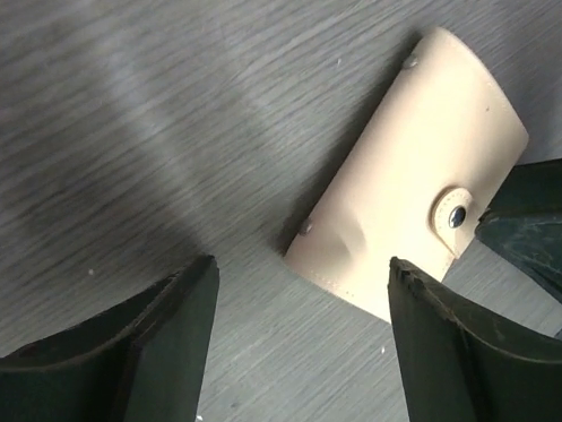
The point at column 375, row 397 — depth? Tell me briefly. Answer: 232 millimeters, roughly.
Give the 3D distance separating the point at column 539, row 342 and the point at column 245, row 157. Tell me briefly. Answer: Somewhere around 104 millimeters.
Farther one, the point at column 366, row 151 or the point at column 3, row 177? Tell me briefly. Answer: The point at column 366, row 151 sits farther back.
